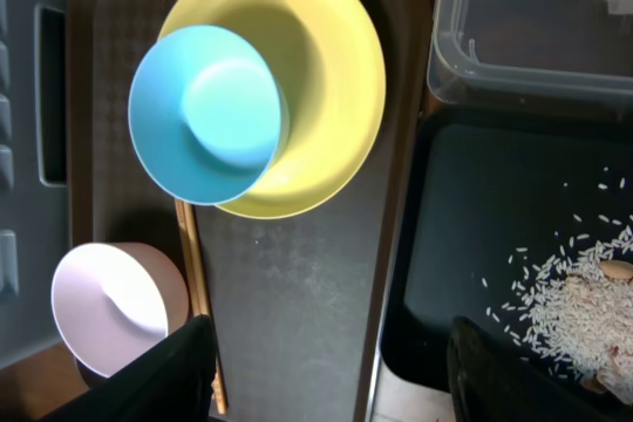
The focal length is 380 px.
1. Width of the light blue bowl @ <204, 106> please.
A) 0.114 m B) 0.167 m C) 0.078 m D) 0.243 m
A
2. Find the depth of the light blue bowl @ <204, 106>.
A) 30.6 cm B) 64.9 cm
A
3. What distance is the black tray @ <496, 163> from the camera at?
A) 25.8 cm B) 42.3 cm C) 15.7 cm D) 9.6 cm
A
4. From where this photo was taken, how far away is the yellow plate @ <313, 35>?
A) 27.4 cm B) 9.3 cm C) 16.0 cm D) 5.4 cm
A
